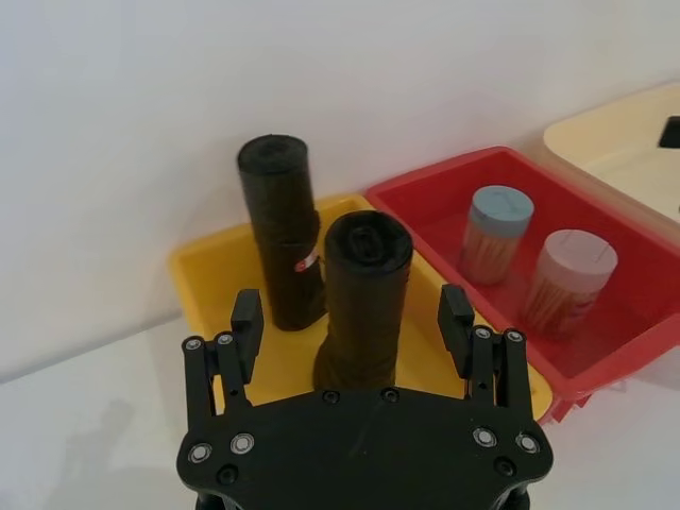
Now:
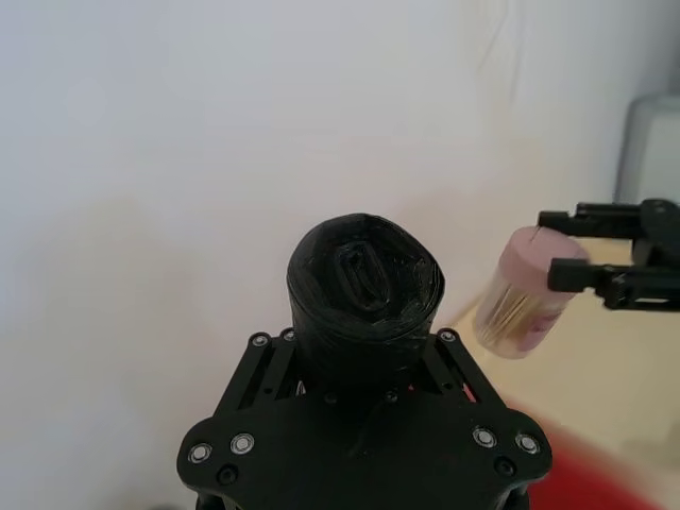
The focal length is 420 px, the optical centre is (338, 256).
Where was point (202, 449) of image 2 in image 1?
on the gripper
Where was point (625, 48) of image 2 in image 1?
out of view
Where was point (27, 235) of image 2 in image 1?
out of view
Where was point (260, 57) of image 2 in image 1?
out of view
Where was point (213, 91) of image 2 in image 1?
out of view
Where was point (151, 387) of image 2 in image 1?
[299, 23]
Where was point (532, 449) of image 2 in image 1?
on the gripper
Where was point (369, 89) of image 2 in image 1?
out of view
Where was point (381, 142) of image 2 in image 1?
out of view
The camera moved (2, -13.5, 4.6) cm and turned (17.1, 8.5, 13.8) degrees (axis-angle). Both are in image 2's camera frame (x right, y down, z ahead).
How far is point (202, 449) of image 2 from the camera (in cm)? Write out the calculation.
Same point in image 1: it moves with the camera, so can't triangulate
Depth ≈ 10.6 cm
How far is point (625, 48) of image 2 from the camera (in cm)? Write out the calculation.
Same point in image 1: out of view, so can't triangulate
Depth ≈ 65.4 cm
